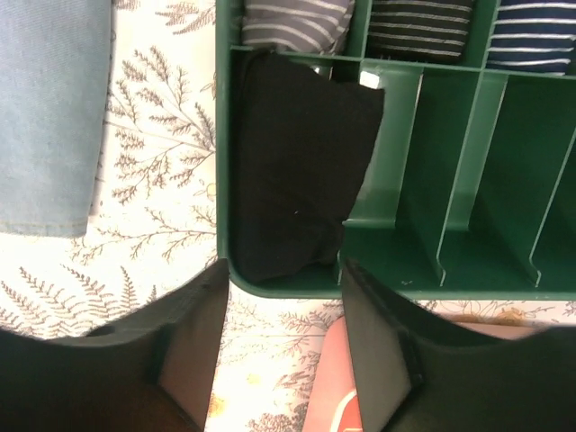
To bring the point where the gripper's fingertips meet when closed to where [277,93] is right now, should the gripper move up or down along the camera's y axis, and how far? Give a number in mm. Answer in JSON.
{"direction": "up", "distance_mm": 71}

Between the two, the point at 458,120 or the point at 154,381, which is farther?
the point at 458,120

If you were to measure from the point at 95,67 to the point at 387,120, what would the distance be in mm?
182

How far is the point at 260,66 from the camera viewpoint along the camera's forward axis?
0.466 feet

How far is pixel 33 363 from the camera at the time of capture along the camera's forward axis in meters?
0.039

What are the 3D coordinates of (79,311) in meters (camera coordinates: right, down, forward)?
(-0.164, 0.072, 0.275)

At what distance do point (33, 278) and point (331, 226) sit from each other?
0.764ft

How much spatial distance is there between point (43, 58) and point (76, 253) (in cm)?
13.4

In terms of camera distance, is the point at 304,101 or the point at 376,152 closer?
the point at 304,101

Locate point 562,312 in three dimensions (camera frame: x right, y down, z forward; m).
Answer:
(0.249, 0.084, 0.318)

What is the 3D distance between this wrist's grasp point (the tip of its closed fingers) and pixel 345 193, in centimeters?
4.4

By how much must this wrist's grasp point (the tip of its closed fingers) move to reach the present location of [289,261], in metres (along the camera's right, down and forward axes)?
(0.002, 0.001, 0.027)

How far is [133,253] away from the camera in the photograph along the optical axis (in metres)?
0.260

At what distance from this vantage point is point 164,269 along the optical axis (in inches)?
10.53

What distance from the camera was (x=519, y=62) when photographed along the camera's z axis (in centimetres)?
17.6

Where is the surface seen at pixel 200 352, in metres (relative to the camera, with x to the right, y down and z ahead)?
(-0.024, 0.036, 0.097)

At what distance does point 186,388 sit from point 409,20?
17.9 centimetres

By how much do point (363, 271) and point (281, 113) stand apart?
7.2cm

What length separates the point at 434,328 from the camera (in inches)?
2.93

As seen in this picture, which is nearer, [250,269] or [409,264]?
[250,269]

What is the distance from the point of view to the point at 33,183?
0.203m

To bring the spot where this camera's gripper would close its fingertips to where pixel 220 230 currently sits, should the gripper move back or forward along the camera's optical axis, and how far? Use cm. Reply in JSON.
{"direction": "forward", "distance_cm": 1.9}

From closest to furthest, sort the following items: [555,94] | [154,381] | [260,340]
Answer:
1. [154,381]
2. [555,94]
3. [260,340]

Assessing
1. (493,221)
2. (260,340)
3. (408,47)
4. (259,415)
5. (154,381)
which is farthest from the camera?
(259,415)

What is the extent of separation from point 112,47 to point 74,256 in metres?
0.148

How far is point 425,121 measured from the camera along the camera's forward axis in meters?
0.224

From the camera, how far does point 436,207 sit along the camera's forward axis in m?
0.206
